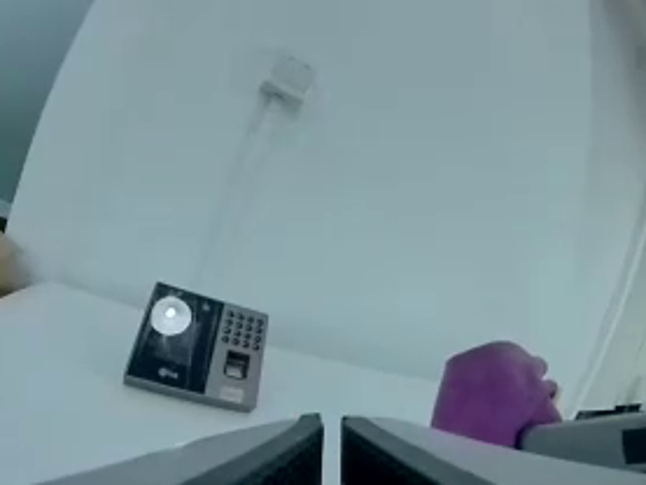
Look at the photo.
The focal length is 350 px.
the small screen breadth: 8.6cm
